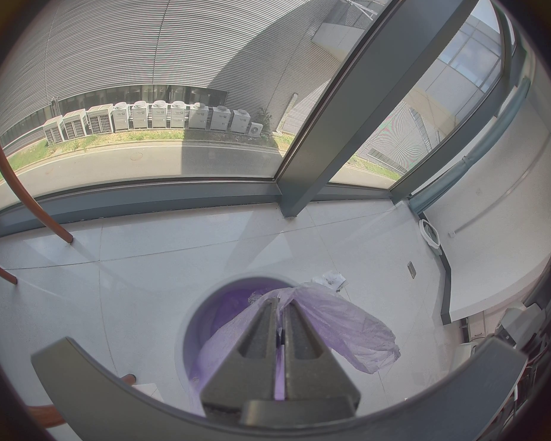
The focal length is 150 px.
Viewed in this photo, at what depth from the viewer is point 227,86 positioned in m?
0.288

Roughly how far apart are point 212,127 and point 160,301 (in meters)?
0.471

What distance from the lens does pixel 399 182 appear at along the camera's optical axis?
125.4 cm

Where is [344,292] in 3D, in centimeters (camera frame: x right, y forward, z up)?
(27.2, 54.8, -28.7)

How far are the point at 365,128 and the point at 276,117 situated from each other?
0.816ft

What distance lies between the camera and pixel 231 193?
1.655ft

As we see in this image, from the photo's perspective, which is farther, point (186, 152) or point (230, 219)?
point (230, 219)

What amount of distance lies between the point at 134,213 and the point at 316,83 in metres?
0.653

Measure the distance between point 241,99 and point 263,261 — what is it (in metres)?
0.466

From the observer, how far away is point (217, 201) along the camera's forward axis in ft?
1.609

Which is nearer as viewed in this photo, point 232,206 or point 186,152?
point 186,152

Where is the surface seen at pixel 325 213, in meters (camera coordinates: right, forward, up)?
(0.246, 0.745, 0.036)

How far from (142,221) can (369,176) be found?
1240mm

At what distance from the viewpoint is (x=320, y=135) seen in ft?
1.309

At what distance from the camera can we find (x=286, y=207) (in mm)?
590

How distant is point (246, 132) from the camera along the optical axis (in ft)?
1.357

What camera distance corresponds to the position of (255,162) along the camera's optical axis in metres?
0.524

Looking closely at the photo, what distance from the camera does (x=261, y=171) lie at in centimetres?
57.2

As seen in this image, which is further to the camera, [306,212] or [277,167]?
[306,212]

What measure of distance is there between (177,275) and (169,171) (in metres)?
0.313

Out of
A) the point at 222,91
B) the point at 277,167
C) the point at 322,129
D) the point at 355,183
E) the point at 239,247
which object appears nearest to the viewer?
the point at 222,91

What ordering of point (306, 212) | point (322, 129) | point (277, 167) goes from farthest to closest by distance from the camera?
point (306, 212) > point (277, 167) > point (322, 129)

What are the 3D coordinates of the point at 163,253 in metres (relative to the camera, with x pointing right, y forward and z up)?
(-0.308, 0.361, -0.090)
